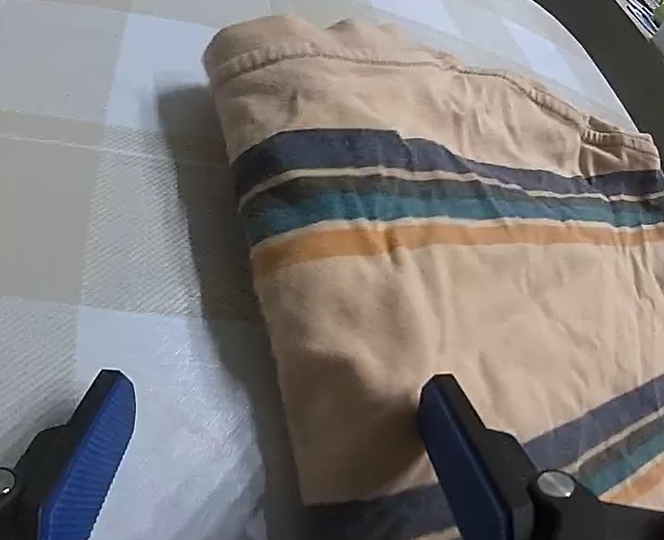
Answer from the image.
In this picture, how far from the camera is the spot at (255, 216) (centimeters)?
approx. 16 centimeters
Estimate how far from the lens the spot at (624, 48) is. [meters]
approx. 0.62 meters
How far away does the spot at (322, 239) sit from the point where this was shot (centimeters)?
approx. 15 centimeters
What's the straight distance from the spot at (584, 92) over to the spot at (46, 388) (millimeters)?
approx. 476 millimeters
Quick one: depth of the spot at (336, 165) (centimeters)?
approx. 17 centimeters
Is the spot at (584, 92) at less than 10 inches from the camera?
nope
